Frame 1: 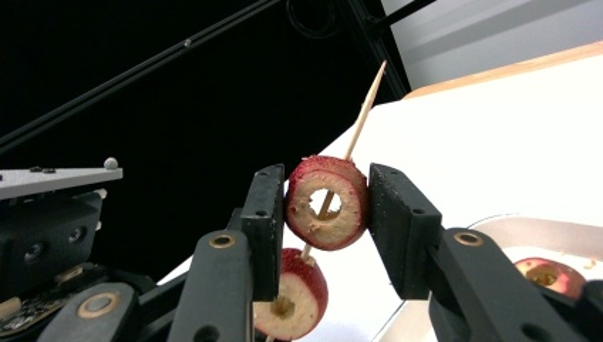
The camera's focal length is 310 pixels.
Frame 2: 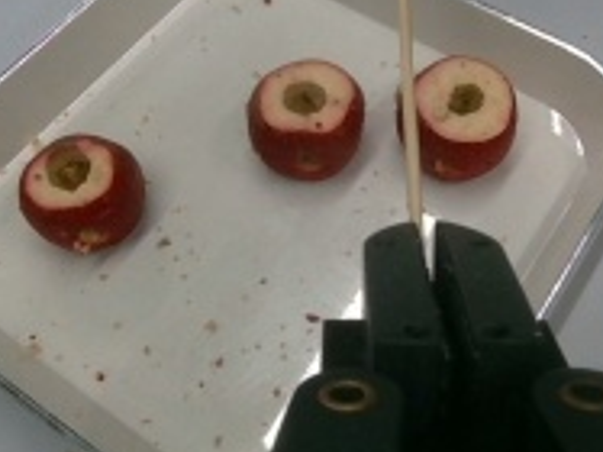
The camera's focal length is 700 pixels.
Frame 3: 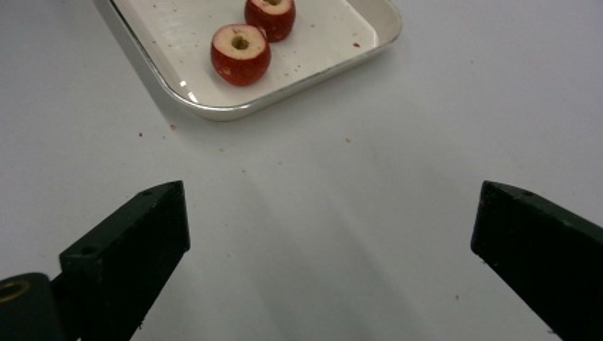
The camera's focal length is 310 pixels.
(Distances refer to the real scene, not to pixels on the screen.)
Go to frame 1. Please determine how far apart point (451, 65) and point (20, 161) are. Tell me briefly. Close to 5.7 feet.
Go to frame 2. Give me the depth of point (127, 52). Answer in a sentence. The camera is 0.7 feet from point (127, 52).
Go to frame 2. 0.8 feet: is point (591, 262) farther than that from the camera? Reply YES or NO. NO
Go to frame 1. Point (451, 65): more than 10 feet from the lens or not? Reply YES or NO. NO
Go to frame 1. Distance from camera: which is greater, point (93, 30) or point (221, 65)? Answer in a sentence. Point (221, 65), it's more distant.
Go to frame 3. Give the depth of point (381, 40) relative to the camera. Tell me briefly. Around 0.7 feet.
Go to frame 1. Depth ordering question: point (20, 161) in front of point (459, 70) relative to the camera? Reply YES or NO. YES
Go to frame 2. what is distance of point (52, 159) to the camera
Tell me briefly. 0.6 feet.
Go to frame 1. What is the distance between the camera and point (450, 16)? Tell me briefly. Estimated at 4.5 feet.
